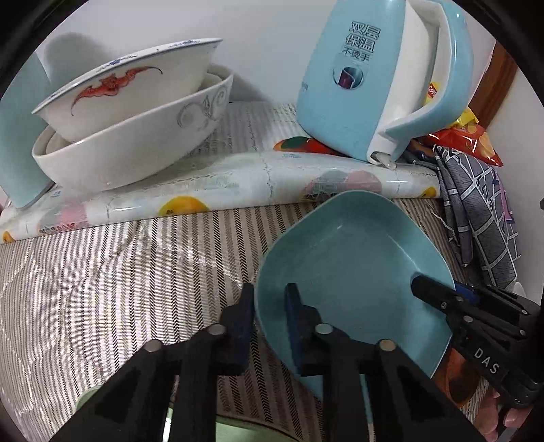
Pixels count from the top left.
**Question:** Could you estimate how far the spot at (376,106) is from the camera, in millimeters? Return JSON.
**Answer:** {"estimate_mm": 139}

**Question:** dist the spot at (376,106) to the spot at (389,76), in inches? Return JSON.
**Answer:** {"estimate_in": 1.3}

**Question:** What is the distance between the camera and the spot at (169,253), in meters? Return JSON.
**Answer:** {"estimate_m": 0.135}

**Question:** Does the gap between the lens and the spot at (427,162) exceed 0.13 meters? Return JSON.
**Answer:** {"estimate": true}

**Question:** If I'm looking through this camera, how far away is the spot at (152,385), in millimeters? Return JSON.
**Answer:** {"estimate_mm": 46}

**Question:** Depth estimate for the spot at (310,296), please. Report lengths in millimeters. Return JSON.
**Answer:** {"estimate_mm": 132}

